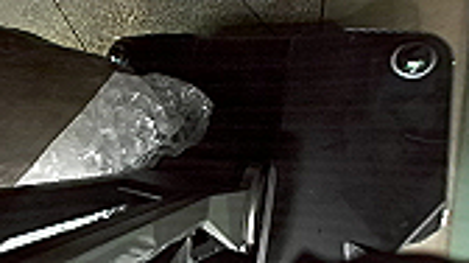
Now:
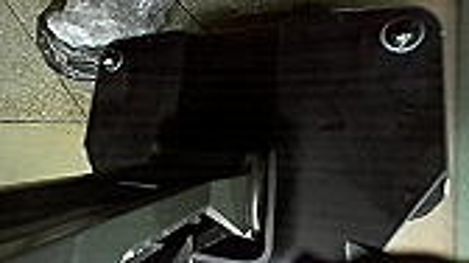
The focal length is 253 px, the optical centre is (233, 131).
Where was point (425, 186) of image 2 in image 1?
[423, 215]
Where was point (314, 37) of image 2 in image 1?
[324, 54]
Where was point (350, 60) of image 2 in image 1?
[358, 81]
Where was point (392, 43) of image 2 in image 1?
[402, 68]
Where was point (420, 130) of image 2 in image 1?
[422, 158]
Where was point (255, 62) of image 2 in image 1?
[263, 74]
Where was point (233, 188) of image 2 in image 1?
[231, 203]
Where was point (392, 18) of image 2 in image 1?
[403, 43]
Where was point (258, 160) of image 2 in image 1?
[258, 174]
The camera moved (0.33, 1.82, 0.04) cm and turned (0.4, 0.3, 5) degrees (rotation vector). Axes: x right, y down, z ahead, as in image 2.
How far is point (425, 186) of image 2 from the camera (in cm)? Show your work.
In image 1: (423, 215)
Lens distortion: small
Without the rotation = (423, 215) rotated by (-0.4, -0.3, -5) degrees = (428, 200)
Disparity in y = 200 - 186 = 14 px
Pixels from centre = 200 - 131 = 69 px
Depth = (focal length * move down - pixels from centre * move ahead) / disparity = (253 * 1.82 - 69 * 0.04) / 14 = (460.46 - 2.76) / 14 = 457.7 / 14 = 32.7 cm
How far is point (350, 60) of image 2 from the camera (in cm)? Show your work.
In image 1: (358, 81)
Lens distortion: small
Without the rotation = (358, 81) rotated by (-0.4, -0.3, -5) degrees = (351, 72)
Disparity in y = 72 - 60 = 12 px
Pixels from centre = 72 - 131 = -59 px
Depth = (focal length * move down - pixels from centre * move ahead) / disparity = (253 * 1.82 - (-59) * 0.04) / 12 = (460.46 - (-2.36)) / 12 = 462.82 / 12 = 38.6 cm
